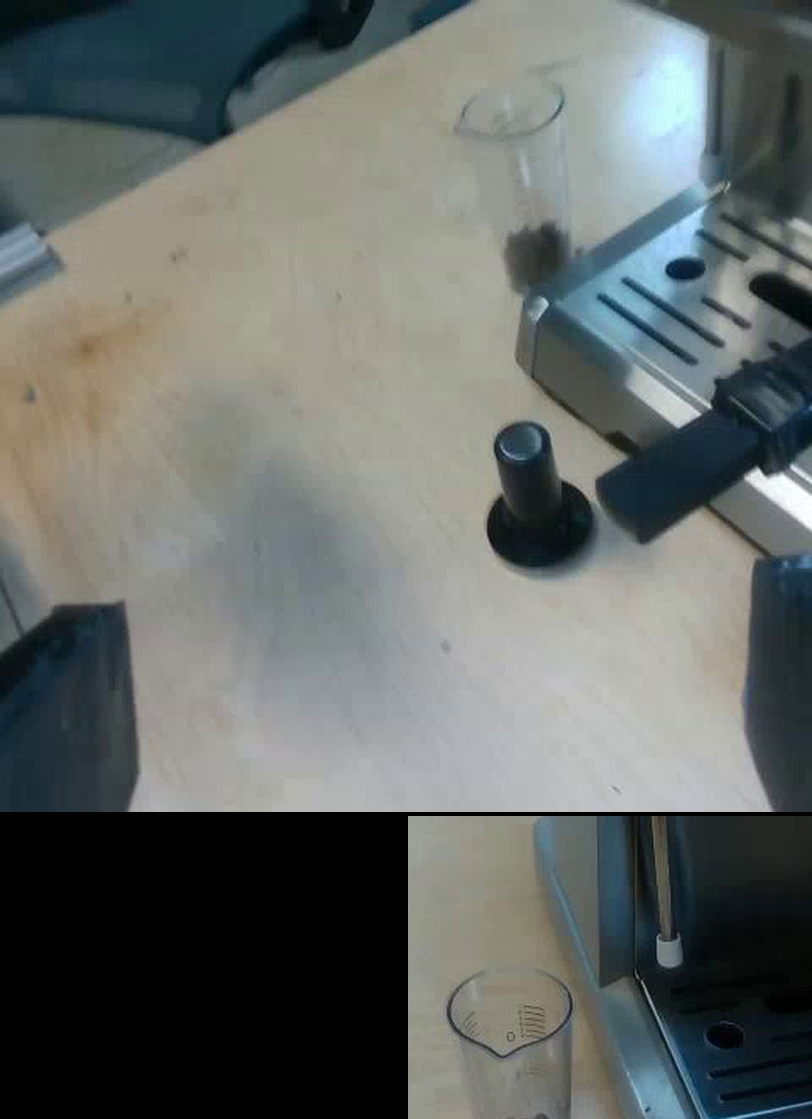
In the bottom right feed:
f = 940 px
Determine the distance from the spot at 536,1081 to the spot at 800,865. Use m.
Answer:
0.188 m
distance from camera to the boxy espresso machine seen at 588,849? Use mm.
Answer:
477 mm
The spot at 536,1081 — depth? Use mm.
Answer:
393 mm
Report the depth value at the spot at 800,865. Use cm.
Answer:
48.7 cm
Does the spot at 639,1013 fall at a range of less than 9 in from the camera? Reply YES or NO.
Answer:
NO
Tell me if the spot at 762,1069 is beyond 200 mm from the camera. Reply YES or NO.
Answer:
YES
